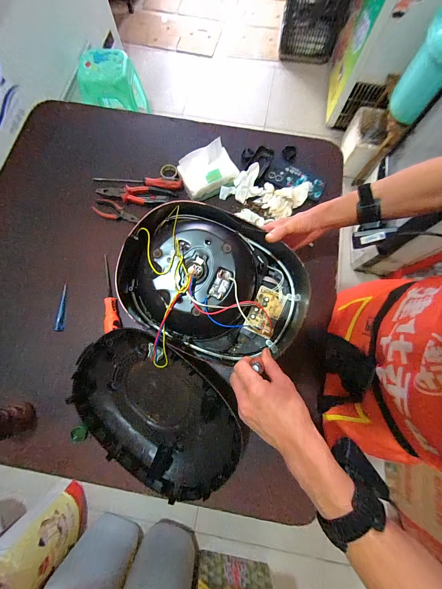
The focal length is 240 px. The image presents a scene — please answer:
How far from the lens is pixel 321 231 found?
46.2cm

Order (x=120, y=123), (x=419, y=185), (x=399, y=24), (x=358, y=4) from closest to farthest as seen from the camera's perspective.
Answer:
(x=419, y=185) → (x=120, y=123) → (x=399, y=24) → (x=358, y=4)

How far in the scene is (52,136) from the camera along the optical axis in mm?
738

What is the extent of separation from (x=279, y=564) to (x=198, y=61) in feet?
10.23

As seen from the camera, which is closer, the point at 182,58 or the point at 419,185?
the point at 419,185

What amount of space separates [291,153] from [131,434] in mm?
818

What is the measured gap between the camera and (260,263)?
51.0 cm

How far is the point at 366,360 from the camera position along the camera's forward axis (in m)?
0.38

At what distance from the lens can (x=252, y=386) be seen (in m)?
0.31

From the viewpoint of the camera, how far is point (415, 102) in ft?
3.37

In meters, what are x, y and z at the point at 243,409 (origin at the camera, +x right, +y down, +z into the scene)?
(0.030, 0.151, 0.316)

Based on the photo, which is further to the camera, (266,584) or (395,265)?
(395,265)

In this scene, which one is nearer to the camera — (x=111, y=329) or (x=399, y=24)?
(x=111, y=329)

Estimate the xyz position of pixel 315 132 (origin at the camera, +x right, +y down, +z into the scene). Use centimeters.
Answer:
(66.8, -114.0, 166.3)

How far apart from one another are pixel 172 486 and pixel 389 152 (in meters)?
1.70

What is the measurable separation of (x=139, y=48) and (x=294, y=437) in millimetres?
2579

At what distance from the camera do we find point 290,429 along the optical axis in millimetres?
297

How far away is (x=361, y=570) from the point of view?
245mm

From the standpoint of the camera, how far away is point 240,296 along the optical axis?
1.645 ft

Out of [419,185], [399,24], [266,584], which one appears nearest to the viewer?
[419,185]

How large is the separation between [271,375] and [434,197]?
366mm

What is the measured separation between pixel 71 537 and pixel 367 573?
128.5 centimetres

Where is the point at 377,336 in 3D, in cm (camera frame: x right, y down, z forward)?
(24.3, 6.4, 37.1)
